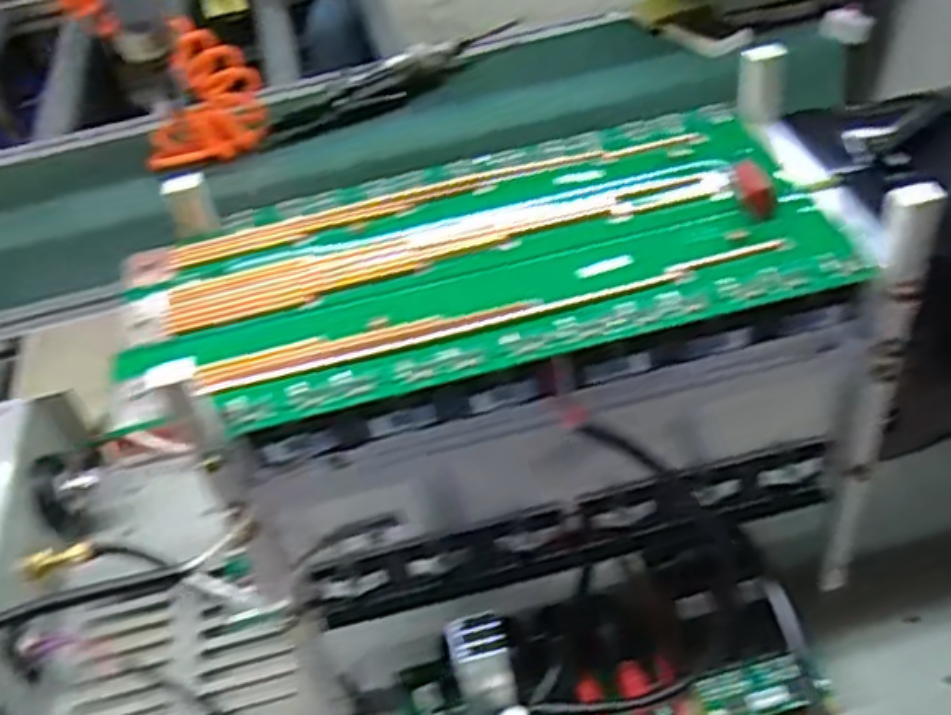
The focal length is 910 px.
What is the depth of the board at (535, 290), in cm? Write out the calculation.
Edge pixels: (113, 378), (821, 208)
Physical size ≈ 30.1 cm
Apparent size = √((821 − 113)² + (378 − 208)²) = 728 px
Distance from the camera = focal length × physical size ÷ apparent size = 910 × 30.1 ÷ 728 = 37.6 cm
